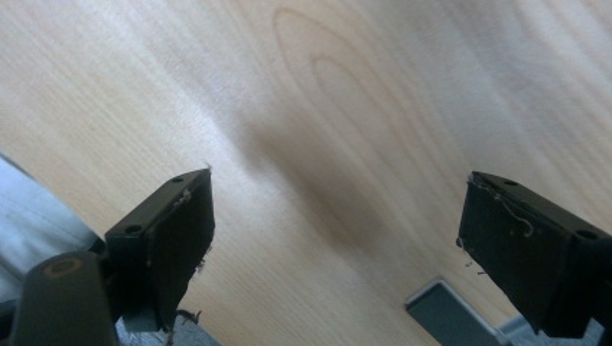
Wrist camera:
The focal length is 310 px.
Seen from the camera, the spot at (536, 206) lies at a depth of seventy-one millimetres.
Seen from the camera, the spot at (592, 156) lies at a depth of one hundred twenty-four millimetres.
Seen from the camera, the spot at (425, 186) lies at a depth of one hundred thirty millimetres.
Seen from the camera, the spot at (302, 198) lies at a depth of one hundred thirty-four millimetres.
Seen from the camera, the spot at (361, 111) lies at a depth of one hundred twenty-three millimetres.
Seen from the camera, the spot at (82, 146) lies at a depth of one hundred thirty-two millimetres.
